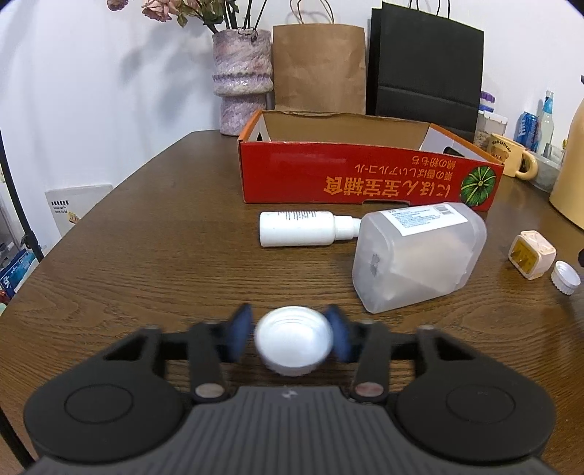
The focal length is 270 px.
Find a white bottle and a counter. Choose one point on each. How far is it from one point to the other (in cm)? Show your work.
White bottle: pixel (303, 228), depth ≈ 21.7 cm
Counter: pixel (146, 256), depth ≈ 22.1 cm
Difference across the image ≈ 14.1 cm
Depth difference = 22.1 - 21.7 = 0.4 cm
Total distance = √(difference across the image² + depth difference²) = √(14.1² + 0.4²) = 14.1 cm
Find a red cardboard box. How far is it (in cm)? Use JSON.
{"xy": [365, 175], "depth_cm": 27.3}
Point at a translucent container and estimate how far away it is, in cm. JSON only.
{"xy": [420, 256], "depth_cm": 14.1}
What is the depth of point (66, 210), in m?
0.81
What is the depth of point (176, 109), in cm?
62.2
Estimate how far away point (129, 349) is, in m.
0.08
